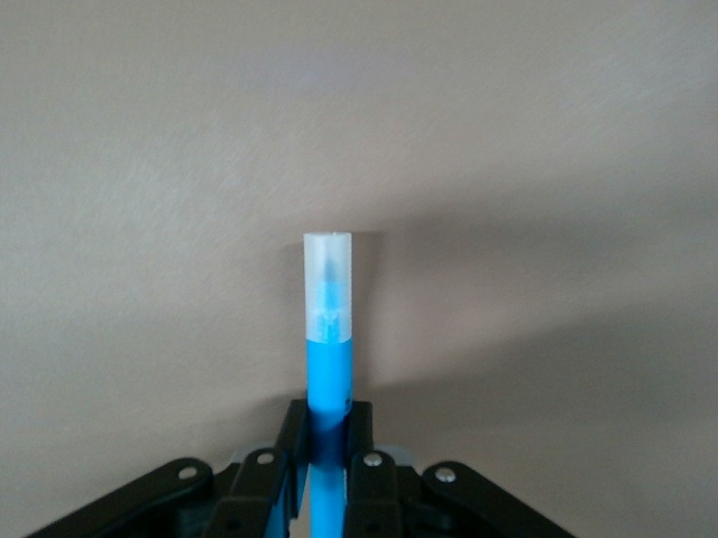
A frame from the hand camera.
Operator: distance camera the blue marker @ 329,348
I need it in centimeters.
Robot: 13.9
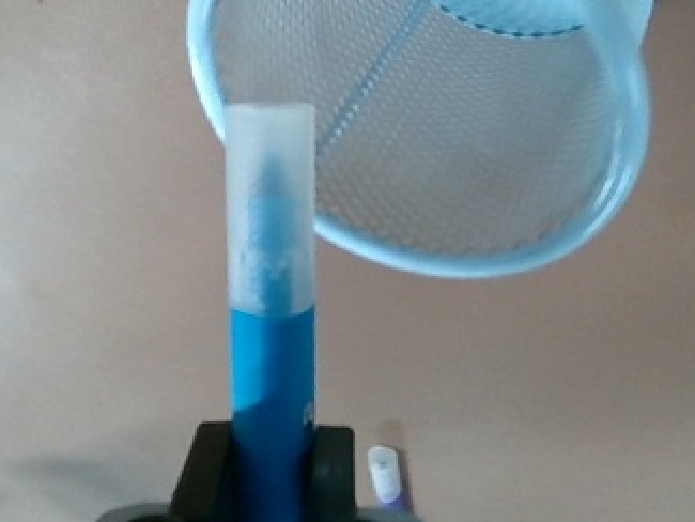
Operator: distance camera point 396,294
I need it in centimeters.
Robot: 36.2
